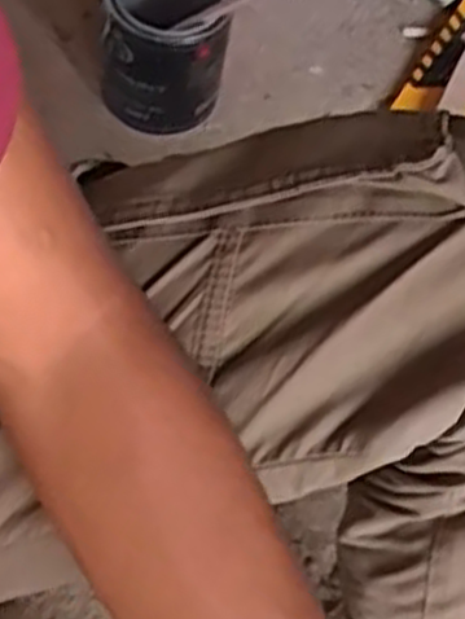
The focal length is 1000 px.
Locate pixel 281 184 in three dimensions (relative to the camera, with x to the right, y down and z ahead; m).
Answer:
(0.019, -0.049, 0.395)

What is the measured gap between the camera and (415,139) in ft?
1.256

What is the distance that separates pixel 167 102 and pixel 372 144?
49.1 cm

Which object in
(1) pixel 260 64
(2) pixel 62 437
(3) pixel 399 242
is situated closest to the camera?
(2) pixel 62 437

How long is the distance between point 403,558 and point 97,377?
22.9 cm

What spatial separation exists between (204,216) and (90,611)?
1.466ft

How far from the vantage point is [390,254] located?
386 mm

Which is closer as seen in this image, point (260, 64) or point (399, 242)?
point (399, 242)

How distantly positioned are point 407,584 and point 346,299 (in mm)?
185

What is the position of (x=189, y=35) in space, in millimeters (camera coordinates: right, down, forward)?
(-35, -219, 803)

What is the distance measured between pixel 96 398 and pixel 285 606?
9.5cm

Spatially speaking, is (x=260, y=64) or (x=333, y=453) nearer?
(x=333, y=453)

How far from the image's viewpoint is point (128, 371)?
346mm

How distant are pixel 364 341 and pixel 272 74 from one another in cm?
62.4

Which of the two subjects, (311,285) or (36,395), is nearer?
(36,395)

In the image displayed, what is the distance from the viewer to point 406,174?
1.237ft

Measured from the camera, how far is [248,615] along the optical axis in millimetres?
335

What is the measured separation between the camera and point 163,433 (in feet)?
1.132

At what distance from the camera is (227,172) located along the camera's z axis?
0.409 meters

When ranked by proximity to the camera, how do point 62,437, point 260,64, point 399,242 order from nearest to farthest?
point 62,437 → point 399,242 → point 260,64

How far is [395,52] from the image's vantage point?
0.981 meters

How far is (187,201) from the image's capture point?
407 mm

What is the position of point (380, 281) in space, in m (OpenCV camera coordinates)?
(0.056, -0.011, 0.387)
